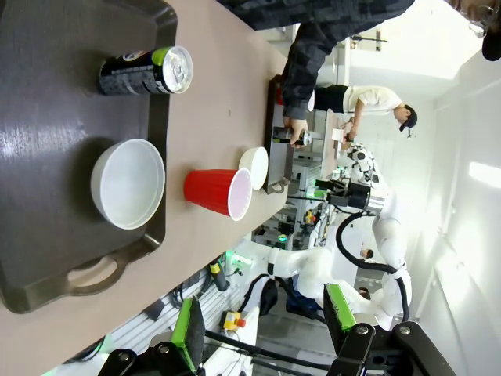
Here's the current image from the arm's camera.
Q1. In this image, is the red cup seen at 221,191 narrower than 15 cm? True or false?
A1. true

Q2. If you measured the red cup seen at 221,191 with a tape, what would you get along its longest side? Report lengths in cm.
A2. Looks like 13.0 cm.

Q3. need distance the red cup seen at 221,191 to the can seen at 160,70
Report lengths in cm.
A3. That's roughly 26.2 cm.

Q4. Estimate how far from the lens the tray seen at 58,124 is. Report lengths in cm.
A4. 26.2 cm from the camera.

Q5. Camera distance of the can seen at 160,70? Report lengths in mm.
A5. It's about 251 mm away.

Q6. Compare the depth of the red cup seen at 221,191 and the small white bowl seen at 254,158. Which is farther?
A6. The small white bowl, by depth.

